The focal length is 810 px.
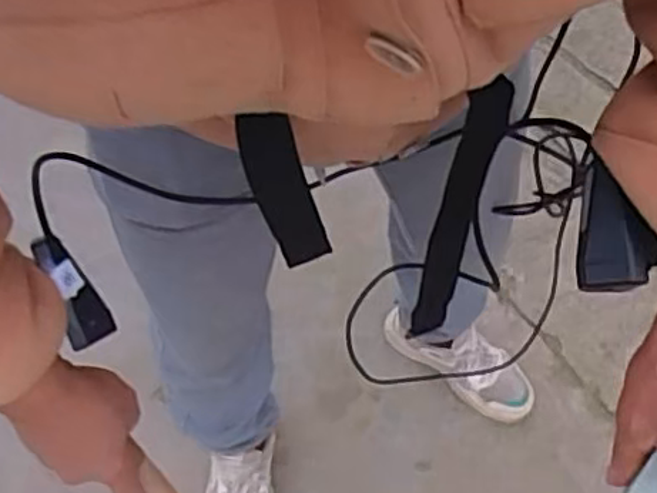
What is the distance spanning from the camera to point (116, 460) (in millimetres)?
510

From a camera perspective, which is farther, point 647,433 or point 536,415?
point 536,415

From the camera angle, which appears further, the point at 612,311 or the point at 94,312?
the point at 612,311

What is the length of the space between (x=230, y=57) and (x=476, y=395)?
987 mm

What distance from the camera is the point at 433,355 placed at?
1.176 meters

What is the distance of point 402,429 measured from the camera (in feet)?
3.949

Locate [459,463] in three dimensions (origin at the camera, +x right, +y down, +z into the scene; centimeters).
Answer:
(18.9, 31.4, 118.2)

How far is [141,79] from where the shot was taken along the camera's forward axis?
0.921ft

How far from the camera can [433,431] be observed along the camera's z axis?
3.968 feet

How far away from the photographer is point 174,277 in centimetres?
72.4

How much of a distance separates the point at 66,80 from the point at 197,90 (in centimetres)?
4.6

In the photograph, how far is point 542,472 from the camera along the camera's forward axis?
1.162 m

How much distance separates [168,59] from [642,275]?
26.2 centimetres

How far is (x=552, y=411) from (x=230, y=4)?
3.533 feet

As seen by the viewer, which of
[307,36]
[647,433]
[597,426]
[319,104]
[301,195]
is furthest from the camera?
[597,426]

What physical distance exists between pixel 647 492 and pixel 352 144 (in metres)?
0.252

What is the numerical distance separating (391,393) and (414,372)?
0.060m

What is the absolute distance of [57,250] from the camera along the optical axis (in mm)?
466

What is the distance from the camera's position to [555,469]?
1171 mm

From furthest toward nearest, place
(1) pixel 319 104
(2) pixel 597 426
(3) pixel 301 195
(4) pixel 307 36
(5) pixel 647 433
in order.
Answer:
(2) pixel 597 426
(3) pixel 301 195
(5) pixel 647 433
(1) pixel 319 104
(4) pixel 307 36

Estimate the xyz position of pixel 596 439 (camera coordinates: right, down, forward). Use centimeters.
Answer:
(38.7, 27.9, 118.8)

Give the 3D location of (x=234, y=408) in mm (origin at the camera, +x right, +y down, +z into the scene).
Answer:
(-119, 204, 1020)

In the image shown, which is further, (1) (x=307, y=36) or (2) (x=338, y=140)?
(2) (x=338, y=140)
